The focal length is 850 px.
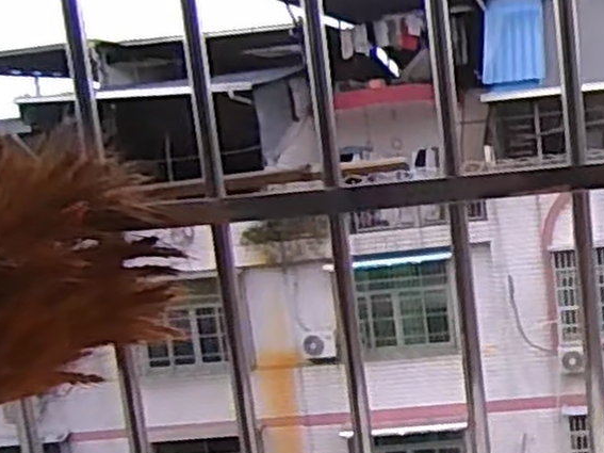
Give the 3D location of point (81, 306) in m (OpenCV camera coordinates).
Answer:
(-0.178, 0.070, 0.759)

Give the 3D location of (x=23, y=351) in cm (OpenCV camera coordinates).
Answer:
(-21.6, 10.4, 73.4)

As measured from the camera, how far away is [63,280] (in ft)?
2.361

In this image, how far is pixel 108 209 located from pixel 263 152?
0.181 m

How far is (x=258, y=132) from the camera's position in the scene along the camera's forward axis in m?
0.872

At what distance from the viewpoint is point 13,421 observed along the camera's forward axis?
0.834m

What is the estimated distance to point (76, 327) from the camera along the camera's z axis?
77.5cm

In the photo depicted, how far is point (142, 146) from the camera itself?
2.798 feet

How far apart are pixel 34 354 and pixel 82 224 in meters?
0.115

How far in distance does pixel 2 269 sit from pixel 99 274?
10.6 cm

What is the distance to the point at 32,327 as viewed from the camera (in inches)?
28.59

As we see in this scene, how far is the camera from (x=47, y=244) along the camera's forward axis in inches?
27.10

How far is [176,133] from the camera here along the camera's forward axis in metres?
0.881

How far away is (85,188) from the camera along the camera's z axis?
30.52 inches

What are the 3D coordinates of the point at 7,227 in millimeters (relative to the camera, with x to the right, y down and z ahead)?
(-211, 5, 691)
